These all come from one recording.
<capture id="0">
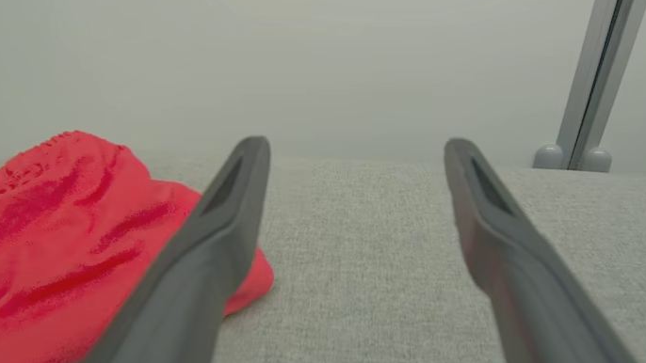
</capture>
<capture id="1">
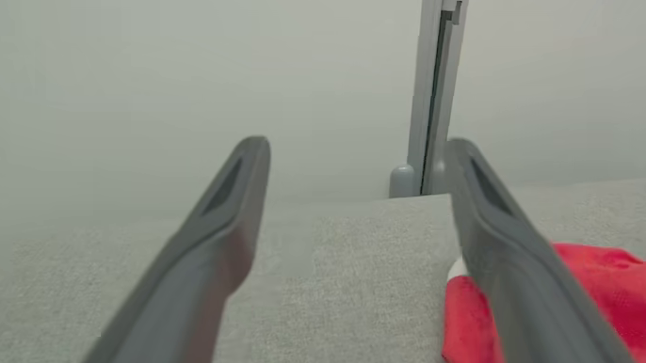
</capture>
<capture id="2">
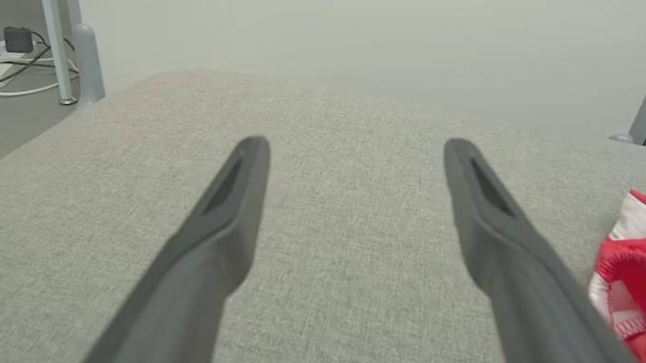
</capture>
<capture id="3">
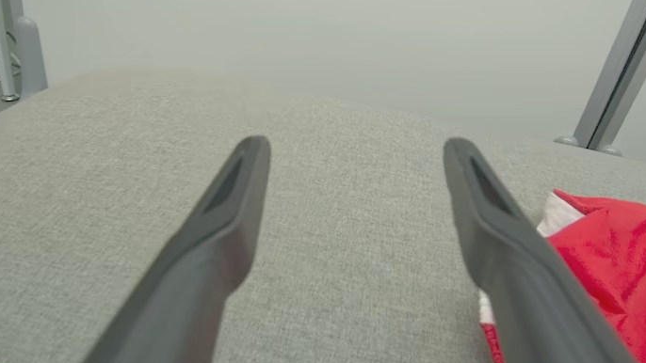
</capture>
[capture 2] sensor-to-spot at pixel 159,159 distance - 33.8 centimeters
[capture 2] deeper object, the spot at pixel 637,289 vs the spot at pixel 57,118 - the spot at pixel 57,118
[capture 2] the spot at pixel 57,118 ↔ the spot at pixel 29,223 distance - 89.5 centimeters
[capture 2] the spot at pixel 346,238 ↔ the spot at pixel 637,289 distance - 15.8 centimeters
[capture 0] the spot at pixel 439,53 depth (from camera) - 58.8 centimeters
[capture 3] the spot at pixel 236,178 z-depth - 9.4 centimeters
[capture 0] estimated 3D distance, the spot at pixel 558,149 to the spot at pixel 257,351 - 57.0 centimeters
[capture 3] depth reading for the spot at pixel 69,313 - 23.2 centimeters
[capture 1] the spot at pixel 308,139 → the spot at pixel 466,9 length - 29.6 centimeters
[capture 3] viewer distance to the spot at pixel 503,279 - 7.3 centimeters
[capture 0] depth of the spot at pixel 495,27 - 55.9 centimeters
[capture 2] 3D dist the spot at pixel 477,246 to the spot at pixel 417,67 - 67.5 centimeters
